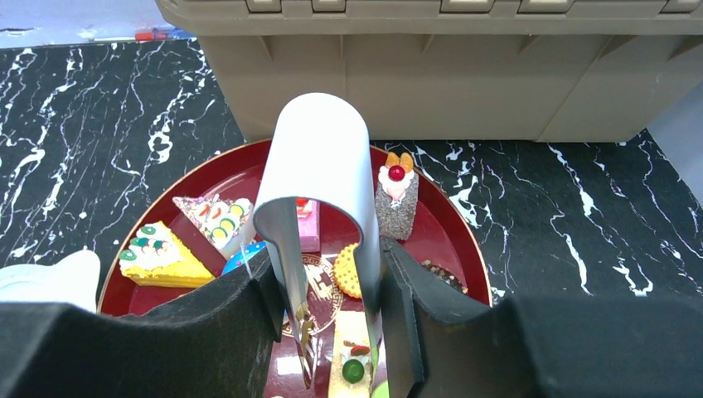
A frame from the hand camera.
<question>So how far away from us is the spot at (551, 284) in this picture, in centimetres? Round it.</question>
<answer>About 31 centimetres</answer>
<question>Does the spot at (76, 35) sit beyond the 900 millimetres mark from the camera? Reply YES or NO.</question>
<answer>NO</answer>
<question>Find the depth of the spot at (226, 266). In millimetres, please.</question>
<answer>About 283 millimetres</answer>
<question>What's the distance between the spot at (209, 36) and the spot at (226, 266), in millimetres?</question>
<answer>About 170 millimetres</answer>
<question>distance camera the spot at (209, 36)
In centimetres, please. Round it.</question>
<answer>About 25 centimetres</answer>
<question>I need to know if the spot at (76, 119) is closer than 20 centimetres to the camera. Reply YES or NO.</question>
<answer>NO</answer>
